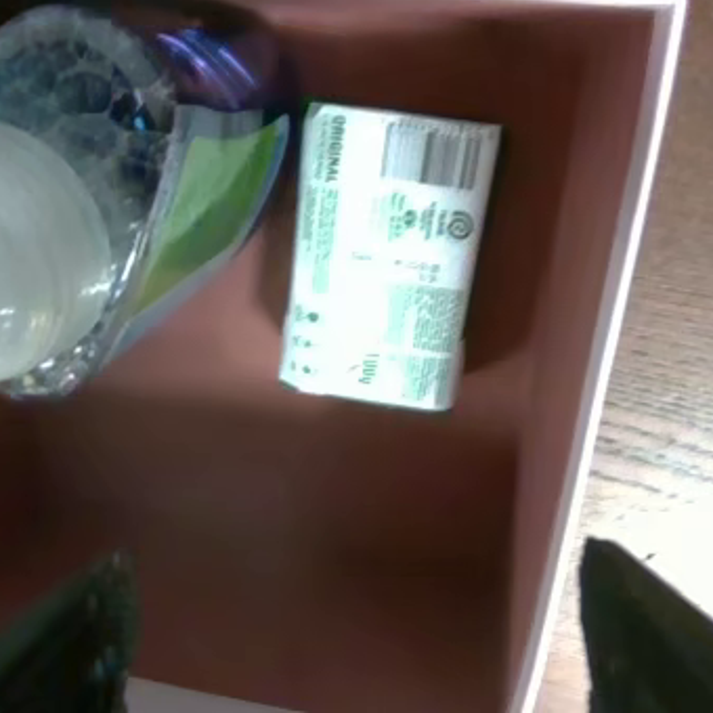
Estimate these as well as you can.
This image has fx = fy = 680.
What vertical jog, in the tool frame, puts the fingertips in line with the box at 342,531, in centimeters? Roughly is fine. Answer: down: 11 centimeters
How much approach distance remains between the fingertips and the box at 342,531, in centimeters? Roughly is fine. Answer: 14 centimeters
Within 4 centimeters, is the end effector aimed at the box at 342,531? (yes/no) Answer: no
